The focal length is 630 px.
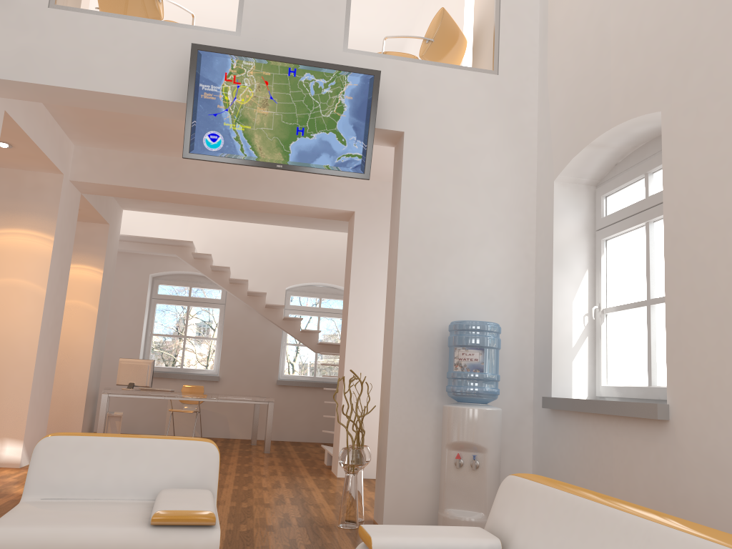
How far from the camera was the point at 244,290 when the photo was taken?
10272 mm

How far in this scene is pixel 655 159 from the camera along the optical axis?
4126 mm

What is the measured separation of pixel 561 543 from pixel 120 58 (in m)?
4.35

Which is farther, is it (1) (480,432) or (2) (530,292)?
(2) (530,292)

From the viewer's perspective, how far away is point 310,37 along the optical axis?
5003 millimetres

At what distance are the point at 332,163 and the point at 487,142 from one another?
51.6 inches

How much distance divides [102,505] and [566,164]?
146 inches

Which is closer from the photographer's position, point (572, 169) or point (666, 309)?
point (666, 309)

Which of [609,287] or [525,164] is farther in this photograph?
[525,164]

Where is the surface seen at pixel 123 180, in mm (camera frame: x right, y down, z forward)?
(-2673, -1035, 6982)

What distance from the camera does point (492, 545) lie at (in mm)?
2504

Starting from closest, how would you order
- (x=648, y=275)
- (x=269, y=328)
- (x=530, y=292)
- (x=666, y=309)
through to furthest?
(x=666, y=309) < (x=648, y=275) < (x=530, y=292) < (x=269, y=328)

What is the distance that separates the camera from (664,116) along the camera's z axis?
354 cm

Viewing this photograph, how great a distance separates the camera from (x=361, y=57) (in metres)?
5.05

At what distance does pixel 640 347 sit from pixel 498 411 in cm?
127

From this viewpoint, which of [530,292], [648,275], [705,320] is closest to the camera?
[705,320]

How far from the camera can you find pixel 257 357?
1080 cm

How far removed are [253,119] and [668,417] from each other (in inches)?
132

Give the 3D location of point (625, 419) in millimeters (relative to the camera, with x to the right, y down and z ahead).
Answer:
(1490, 837, 3646)

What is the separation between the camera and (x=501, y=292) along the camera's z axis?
494cm

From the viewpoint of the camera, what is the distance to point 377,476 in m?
4.82

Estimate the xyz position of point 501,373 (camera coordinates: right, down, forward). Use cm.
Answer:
(103, 76, 484)

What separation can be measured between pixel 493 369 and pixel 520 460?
33.7 inches
